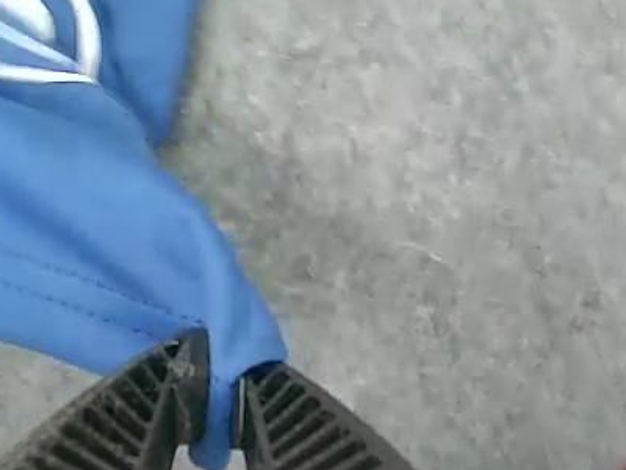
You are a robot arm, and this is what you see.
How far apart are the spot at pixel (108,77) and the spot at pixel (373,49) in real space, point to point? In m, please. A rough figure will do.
0.12m.
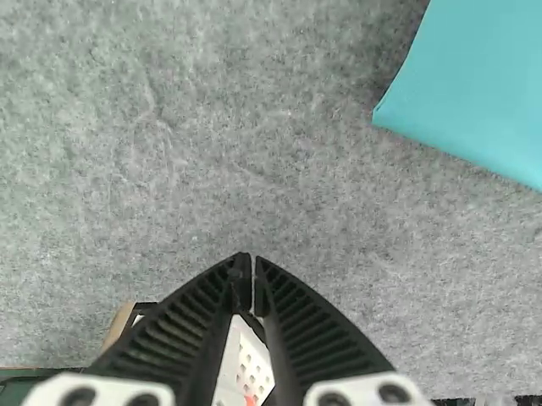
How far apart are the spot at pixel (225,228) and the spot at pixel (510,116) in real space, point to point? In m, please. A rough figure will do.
0.16m.
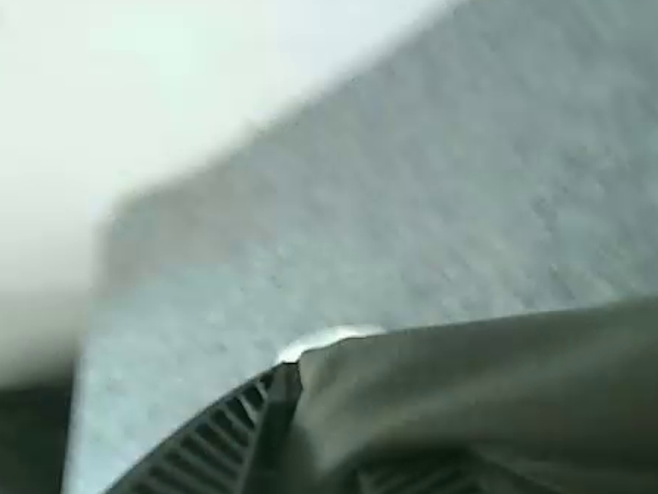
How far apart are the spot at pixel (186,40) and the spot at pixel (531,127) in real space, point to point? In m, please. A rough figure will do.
0.23m.
